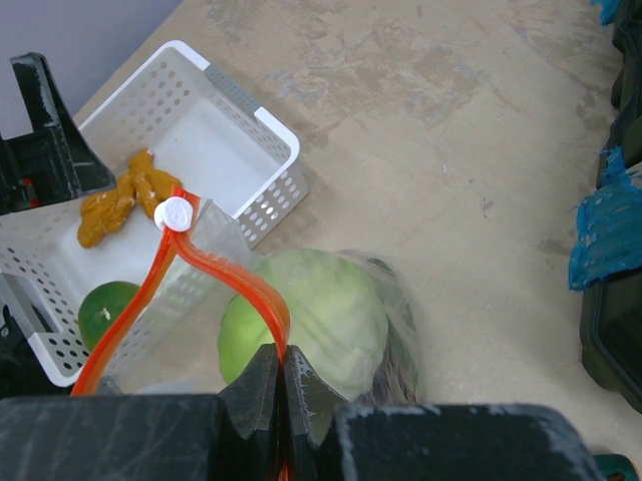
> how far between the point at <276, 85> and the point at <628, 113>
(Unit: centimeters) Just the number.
33.7
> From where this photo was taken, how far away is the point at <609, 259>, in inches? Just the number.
10.4
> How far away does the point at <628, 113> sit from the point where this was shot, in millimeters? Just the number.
297
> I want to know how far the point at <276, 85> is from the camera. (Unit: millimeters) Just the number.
500
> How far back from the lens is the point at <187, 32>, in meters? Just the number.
0.556
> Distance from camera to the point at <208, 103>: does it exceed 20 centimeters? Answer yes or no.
Yes
